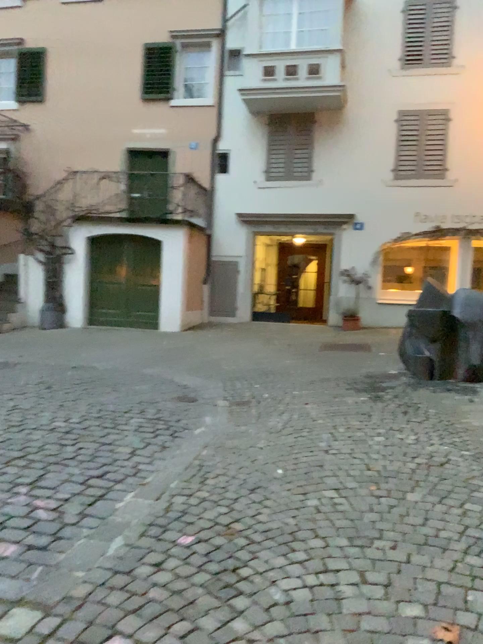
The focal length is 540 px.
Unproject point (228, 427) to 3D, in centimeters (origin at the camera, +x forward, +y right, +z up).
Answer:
(465, -10, -98)

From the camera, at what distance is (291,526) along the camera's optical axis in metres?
2.81

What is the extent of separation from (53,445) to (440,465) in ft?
9.13

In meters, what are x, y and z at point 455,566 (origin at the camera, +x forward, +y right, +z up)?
(2.42, 0.97, -1.13)

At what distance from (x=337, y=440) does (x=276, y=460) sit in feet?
2.24

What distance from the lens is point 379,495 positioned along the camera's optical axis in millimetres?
3201

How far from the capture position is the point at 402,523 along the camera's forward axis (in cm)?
284

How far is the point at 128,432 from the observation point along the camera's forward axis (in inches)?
173

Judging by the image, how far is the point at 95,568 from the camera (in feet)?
7.81

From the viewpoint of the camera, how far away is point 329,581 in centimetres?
228

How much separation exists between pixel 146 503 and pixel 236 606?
3.61 ft

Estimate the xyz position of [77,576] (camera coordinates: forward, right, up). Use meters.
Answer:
(2.32, -0.70, -1.13)

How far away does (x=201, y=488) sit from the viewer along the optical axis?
10.9ft

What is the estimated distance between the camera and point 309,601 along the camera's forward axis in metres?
2.14

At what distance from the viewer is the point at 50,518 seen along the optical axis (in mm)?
2852
